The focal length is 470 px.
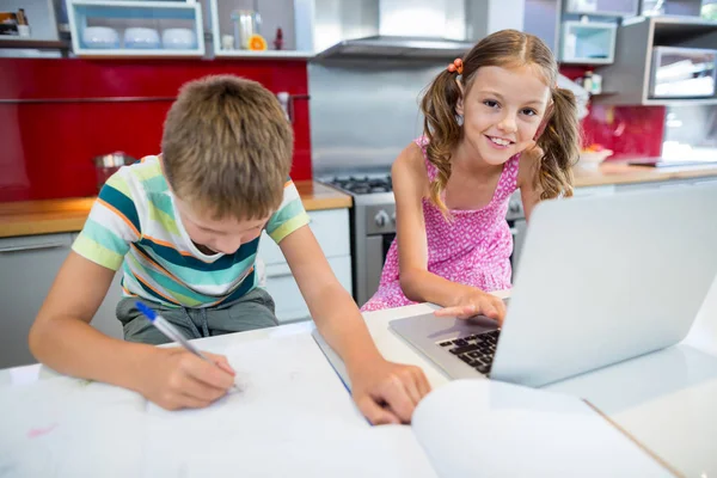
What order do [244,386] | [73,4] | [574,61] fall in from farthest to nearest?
[574,61]
[73,4]
[244,386]

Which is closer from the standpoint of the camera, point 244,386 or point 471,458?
point 471,458

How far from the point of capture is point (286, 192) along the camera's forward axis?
872 millimetres

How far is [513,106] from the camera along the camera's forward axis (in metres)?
0.99

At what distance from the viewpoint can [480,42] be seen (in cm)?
107

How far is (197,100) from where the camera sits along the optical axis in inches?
25.0

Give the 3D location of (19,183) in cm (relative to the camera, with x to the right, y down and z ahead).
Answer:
(-139, -23, 195)

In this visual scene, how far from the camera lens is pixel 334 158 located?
93.6 inches

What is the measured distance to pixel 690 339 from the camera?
2.29 ft

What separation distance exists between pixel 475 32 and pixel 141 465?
229cm

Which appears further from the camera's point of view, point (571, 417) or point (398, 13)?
point (398, 13)

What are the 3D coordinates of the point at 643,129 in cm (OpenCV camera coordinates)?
(176, -68, 293)

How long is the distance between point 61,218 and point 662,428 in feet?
5.46

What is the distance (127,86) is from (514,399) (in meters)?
2.08

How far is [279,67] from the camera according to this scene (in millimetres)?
2197

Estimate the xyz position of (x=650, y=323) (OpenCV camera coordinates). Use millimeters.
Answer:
(368, 106, 598)

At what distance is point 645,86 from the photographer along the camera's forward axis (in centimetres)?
245

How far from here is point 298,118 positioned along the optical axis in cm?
228

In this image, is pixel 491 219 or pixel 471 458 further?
pixel 491 219

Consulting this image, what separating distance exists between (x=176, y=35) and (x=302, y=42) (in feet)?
1.82

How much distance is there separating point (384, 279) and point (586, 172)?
158 centimetres

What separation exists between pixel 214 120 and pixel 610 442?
0.56 m

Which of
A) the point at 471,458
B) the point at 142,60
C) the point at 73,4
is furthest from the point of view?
the point at 142,60
